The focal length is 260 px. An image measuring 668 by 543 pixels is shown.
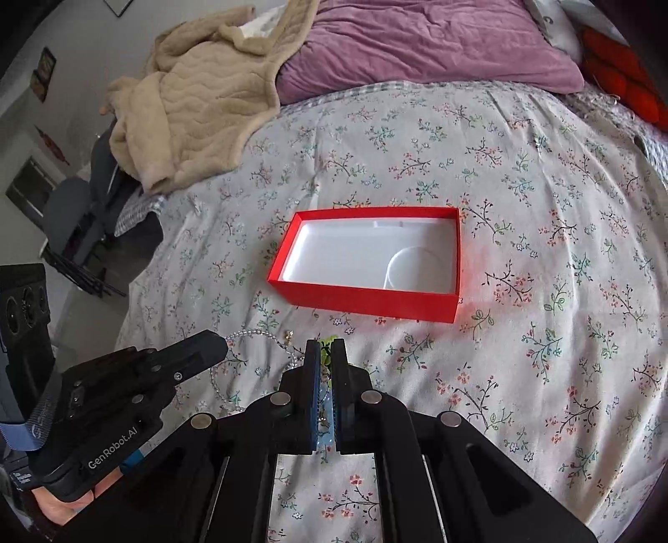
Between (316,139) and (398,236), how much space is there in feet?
0.880

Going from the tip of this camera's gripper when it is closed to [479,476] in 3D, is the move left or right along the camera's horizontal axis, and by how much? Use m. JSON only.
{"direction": "right", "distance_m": 0.041}

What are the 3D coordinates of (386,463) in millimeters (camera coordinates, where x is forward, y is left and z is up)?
(51, -15, -45)

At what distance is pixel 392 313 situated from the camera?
0.237 m

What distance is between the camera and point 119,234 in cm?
97.0

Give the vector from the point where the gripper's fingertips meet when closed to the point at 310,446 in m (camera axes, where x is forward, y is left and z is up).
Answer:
(-0.066, 0.006, -0.011)

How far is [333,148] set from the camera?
381 millimetres

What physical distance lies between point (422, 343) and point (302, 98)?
65.9 cm

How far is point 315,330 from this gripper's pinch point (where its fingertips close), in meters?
0.139

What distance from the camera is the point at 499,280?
21.5 centimetres

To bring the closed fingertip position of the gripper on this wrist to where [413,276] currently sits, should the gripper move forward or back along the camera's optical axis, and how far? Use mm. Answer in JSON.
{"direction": "forward", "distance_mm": 91}

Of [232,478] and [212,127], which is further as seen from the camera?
[212,127]

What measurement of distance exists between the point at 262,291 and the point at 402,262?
0.570ft

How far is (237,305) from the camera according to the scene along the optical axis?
1.065 ft

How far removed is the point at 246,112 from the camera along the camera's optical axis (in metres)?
0.555

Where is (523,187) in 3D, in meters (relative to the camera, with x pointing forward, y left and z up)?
(0.237, -0.248, 0.119)

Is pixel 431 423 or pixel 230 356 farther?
pixel 230 356

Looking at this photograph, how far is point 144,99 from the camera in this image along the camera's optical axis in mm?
534

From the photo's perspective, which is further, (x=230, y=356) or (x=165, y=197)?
(x=165, y=197)

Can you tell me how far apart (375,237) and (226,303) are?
21.6 cm

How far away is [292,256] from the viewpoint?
280mm

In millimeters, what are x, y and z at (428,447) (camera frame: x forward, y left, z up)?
(62, -31, -50)

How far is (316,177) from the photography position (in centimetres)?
38.6

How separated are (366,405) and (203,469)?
0.174 ft

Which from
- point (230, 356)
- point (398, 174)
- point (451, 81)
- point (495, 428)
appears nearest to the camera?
point (495, 428)

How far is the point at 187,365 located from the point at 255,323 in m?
0.172

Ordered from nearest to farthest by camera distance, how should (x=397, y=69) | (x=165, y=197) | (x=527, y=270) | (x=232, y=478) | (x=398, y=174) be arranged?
(x=232, y=478) < (x=527, y=270) < (x=398, y=174) < (x=397, y=69) < (x=165, y=197)
